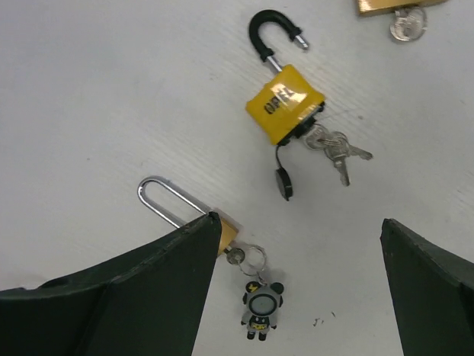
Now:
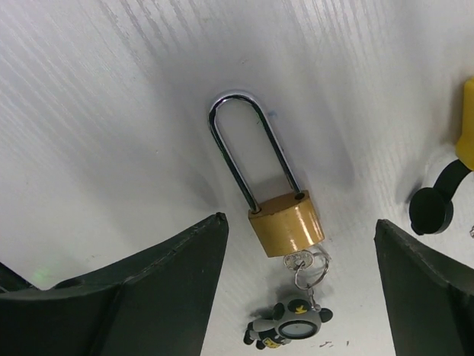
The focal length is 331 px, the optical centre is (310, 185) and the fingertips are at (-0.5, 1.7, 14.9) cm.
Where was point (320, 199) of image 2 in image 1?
[227, 210]
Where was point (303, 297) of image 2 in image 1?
[254, 280]
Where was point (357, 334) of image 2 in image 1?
[335, 304]
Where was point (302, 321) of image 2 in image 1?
[258, 295]
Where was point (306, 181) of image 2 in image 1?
[210, 205]
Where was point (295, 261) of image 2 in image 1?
[234, 257]
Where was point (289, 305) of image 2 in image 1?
[246, 288]
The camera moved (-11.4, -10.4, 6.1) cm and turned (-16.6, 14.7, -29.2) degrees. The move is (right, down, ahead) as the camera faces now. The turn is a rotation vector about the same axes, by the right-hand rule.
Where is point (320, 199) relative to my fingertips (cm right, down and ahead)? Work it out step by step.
In image 1: (227, 210)
Lens distortion: small
Corrected for the turn = (227, 210) rotated by (16.6, -14.7, 29.2) degrees = (150, 39)
Parallax in x = 150 - 320 = -170 px
Pixels from centre = 150 - 310 = -160 px
Depth = (focal length * move right - pixels from centre * move ahead) / parallax = (331 * (-11.4) - (-160) * 6.1) / (-170) = (-3773.4 - (-976)) / (-170) = -2797.4 / (-170) = 16.5 cm
Right of the camera = (x - centre x) * depth / focal length = (320 - 310) * 16.5 / 331 = 0.5 cm
Down from the camera = (y - centre y) * depth / focal length = (199 - 185) * 16.5 / 331 = 0.7 cm
Offset = (right, down, depth) - fingertips = (0.5, 0.7, 16.5) - (-0.5, 1.7, 14.9) = (1.0, -1.0, 1.6) cm
Would the fingertips close on that exact spot? no
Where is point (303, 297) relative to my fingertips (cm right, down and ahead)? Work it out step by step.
In image 1: (254, 280)
Lens distortion: small
Corrected for the turn = (254, 280) rotated by (16.6, -14.7, 29.2) degrees = (148, 125)
Parallax in y = 125 - 297 = -172 px
Pixels from centre = 125 - 185 = -60 px
Depth = (focal length * move down - pixels from centre * move ahead) / parallax = (331 * (-10.4) - (-60) * 6.1) / (-172) = (-3442.4 - (-366)) / (-172) = -3076.4 / (-172) = 17.9 cm
Right of the camera = (x - centre x) * depth / focal length = (303 - 310) * 17.9 / 331 = -0.4 cm
Down from the camera = (y - centre y) * depth / focal length = (297 - 185) * 17.9 / 331 = 6.1 cm
Offset = (right, down, depth) - fingertips = (-0.4, 6.1, 17.9) - (-0.5, 1.7, 14.9) = (0.1, 4.4, 3.0) cm
Would the fingertips close on that exact spot? no
